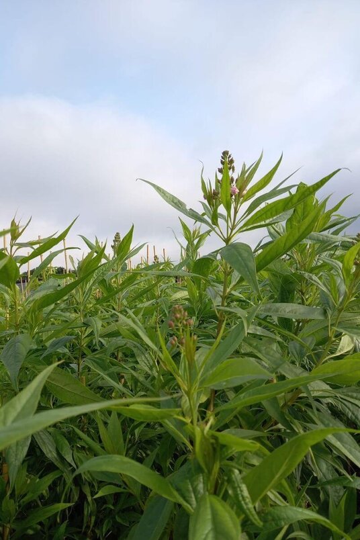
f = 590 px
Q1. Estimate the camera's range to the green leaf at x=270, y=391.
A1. I'd estimate 22.7in.

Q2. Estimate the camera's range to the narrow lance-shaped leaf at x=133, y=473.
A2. I'd estimate 20.7in.

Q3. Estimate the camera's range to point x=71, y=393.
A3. I'd estimate 29.8in.

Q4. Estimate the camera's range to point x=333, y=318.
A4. I'd estimate 32.6in.

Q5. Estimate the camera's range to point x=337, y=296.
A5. I'd estimate 32.2in.

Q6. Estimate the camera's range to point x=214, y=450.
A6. I'd estimate 21.8in.

